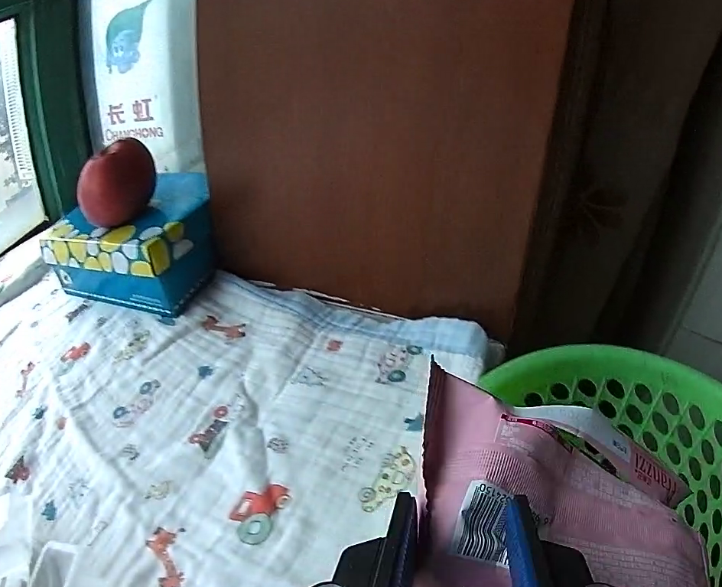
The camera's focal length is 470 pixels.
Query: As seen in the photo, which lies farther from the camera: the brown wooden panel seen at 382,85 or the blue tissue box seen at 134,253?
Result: the blue tissue box
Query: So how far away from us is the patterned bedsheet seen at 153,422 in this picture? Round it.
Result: approximately 0.34 metres
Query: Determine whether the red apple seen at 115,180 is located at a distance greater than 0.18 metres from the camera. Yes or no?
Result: yes
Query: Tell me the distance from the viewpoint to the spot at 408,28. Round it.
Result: approximately 0.29 metres
